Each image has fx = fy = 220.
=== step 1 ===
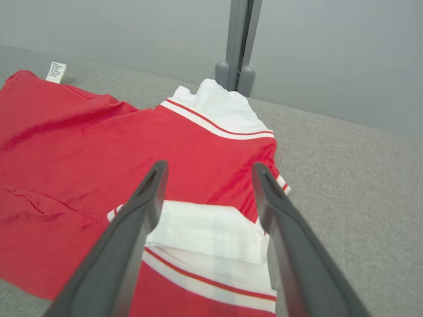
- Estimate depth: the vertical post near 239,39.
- ~50.4 centimetres
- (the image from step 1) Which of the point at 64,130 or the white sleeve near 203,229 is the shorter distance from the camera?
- the white sleeve near 203,229
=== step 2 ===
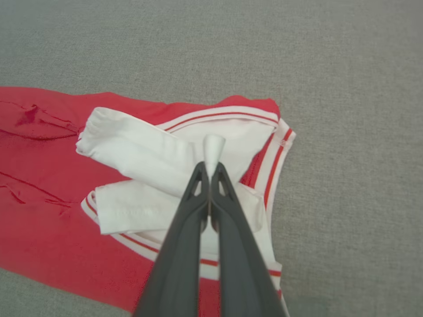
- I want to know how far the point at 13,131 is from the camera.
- ~20.5 centimetres
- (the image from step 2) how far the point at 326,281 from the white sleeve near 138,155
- ~15.9 centimetres
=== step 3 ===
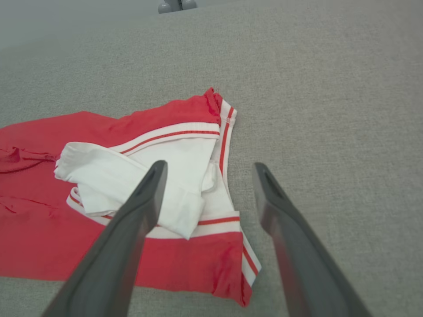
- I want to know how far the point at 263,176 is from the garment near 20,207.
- ~24.6 centimetres
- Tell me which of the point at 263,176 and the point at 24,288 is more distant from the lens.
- the point at 24,288
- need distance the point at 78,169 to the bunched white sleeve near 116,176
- ~3.7 centimetres
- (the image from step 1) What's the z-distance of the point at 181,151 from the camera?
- ~25.1 centimetres
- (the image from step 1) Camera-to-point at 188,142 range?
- ~25.9 centimetres
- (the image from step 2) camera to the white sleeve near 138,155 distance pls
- ~14.3 centimetres
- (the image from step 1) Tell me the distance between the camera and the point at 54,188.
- ~21.8 centimetres
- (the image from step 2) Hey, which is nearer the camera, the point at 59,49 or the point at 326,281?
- the point at 326,281
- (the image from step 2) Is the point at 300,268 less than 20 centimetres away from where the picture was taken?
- yes
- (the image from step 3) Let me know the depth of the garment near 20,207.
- ~20.8 centimetres
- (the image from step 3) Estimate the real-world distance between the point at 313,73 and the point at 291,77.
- ~2.4 centimetres
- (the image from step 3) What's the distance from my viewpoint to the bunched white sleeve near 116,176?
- ~18.5 centimetres
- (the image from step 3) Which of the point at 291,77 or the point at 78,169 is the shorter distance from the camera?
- the point at 78,169
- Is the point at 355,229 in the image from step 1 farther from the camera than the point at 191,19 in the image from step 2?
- no
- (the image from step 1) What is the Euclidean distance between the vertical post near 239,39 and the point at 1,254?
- ~55.3 centimetres
